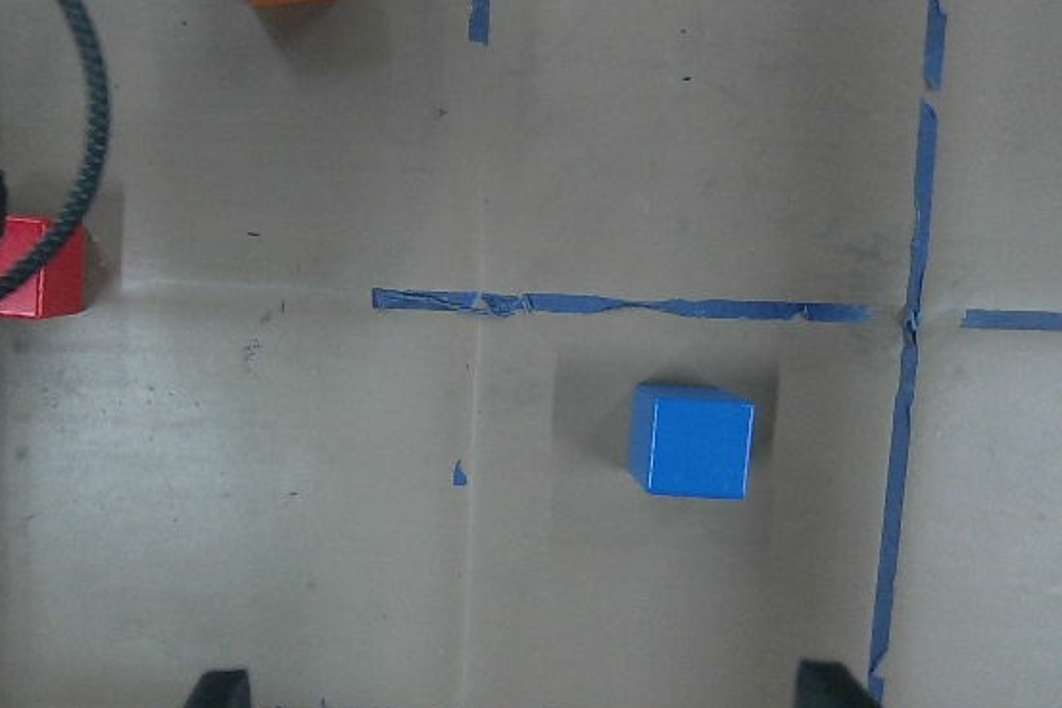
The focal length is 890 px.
Does a tool sliding straight from the red block at (52,292) to the blue block at (692,432) move toward the image's left edge?

no

Suppose the robot wants the red block at (52,292) dead centre in its view. Should it rotate the camera right or left?

left

Would the blue block at (692,432) survive a crop that discards the left half of the image?

yes

